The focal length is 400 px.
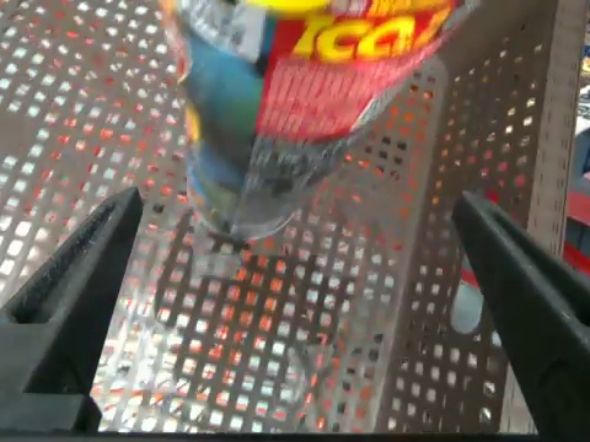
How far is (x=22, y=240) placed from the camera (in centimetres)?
21.8

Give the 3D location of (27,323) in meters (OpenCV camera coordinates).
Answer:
(-0.054, 0.021, 0.078)

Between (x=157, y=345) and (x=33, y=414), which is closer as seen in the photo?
(x=33, y=414)

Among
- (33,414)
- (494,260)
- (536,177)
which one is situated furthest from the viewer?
(536,177)

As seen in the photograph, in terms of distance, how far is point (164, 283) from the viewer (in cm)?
22.6

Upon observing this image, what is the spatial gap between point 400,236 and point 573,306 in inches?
6.80

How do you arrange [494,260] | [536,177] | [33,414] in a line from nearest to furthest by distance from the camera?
1. [33,414]
2. [494,260]
3. [536,177]

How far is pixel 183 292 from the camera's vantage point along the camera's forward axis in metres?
0.227

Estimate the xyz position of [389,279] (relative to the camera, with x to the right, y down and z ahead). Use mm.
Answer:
(58, 36, 255)

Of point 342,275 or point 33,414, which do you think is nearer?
point 33,414

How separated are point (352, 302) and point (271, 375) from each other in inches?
2.54

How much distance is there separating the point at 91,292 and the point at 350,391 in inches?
7.64

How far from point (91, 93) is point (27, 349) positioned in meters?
0.215

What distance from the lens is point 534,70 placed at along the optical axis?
0.221 meters

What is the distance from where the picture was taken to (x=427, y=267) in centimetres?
24.4

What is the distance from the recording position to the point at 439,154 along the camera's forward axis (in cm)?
26.7

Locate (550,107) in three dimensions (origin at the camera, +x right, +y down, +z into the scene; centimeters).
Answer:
(12.5, -5.6, 20.9)

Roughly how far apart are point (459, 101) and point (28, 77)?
0.268m

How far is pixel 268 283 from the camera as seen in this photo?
9.43 inches

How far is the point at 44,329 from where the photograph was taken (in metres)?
0.072

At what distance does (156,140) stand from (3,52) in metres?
0.106

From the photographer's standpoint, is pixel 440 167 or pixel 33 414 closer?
pixel 33 414

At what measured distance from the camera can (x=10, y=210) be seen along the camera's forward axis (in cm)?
22.2
